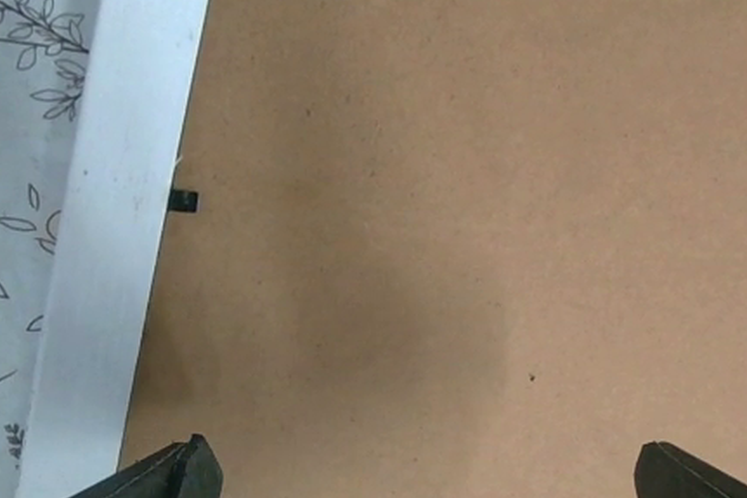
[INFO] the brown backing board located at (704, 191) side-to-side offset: 7.4 centimetres right
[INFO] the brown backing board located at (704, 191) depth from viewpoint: 19.9 centimetres
